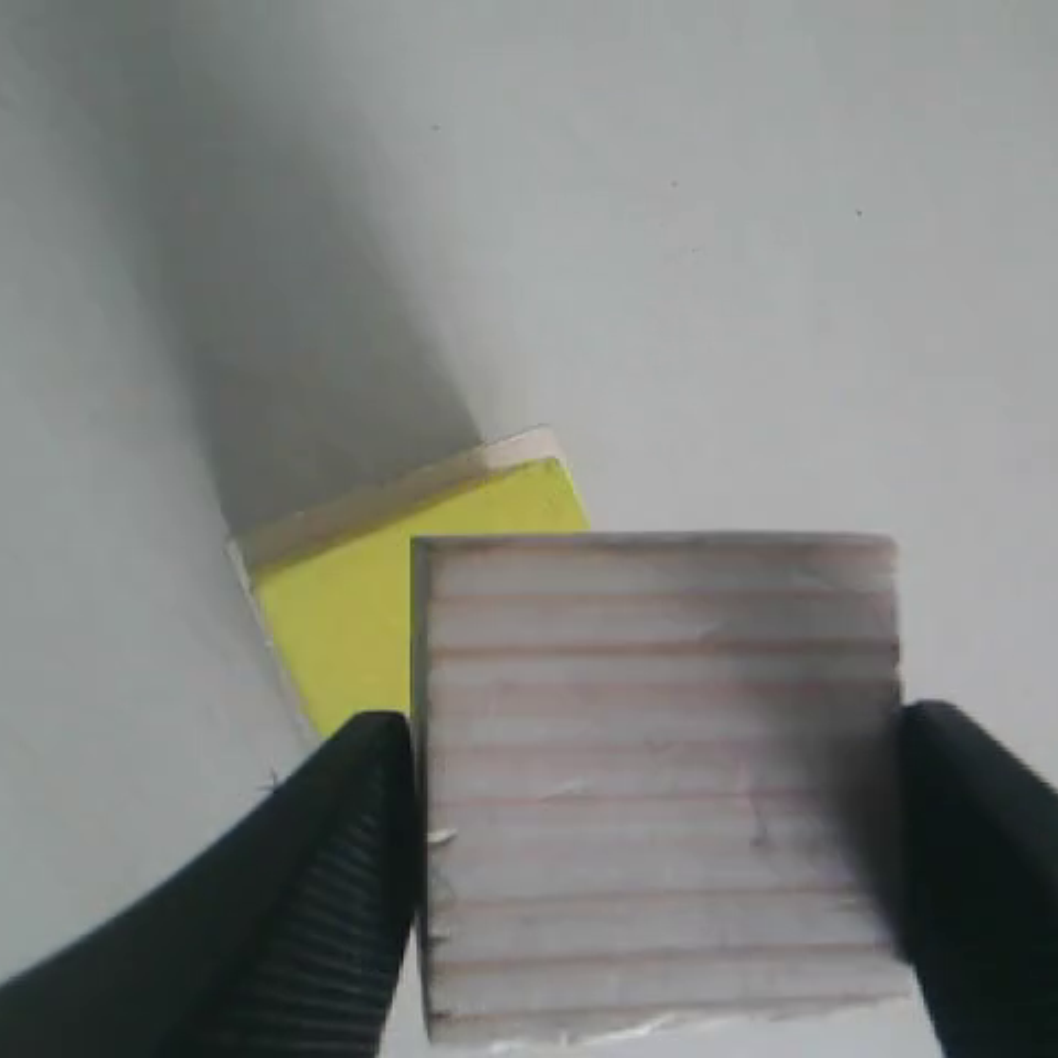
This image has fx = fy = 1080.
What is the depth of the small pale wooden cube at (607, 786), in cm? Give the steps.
Physical size: about 4.6 cm
Edge pixels: (428, 792), (893, 778)
Size in pixels = sqrt((893 - 428)^2 + (792 - 778)^2) = 465 px
Distance from the camera = focal length * physical size / size in pixels = 1080 * 4.6 / 465 = 10.7 cm
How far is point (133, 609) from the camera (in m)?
0.310
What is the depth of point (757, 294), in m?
0.375
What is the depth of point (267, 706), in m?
0.320
